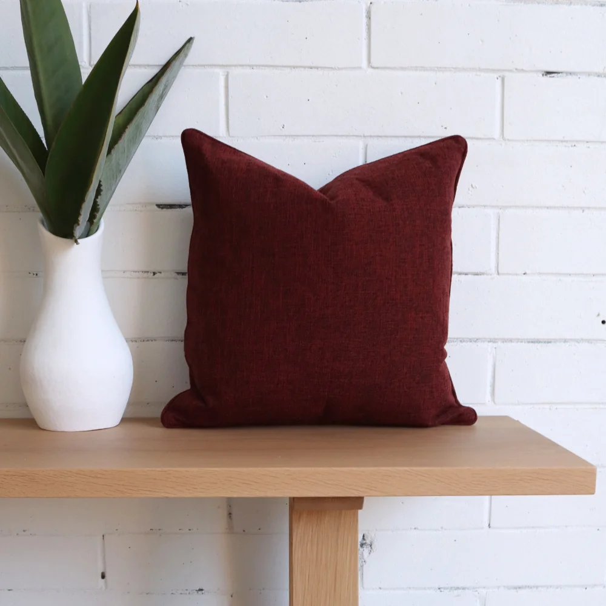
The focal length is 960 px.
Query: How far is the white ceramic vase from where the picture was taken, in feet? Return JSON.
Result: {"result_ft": 4.3}
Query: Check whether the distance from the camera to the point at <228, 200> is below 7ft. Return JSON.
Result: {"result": true}
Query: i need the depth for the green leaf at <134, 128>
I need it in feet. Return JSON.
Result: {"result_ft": 4.2}
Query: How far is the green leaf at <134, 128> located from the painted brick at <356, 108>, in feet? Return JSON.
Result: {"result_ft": 1.2}
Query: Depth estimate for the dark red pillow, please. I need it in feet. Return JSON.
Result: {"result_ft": 4.2}
